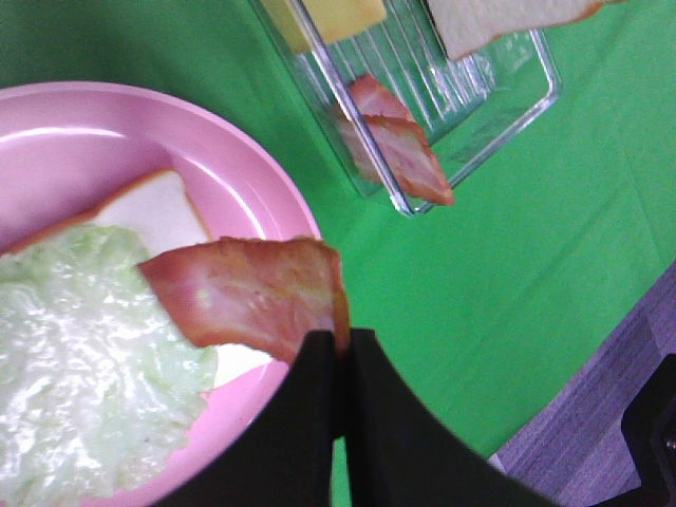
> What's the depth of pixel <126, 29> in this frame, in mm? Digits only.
236
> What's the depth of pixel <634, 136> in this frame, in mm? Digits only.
432
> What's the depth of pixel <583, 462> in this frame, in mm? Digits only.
1713
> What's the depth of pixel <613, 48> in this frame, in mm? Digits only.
407
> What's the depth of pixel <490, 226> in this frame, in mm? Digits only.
359
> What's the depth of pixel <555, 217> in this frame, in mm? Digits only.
391
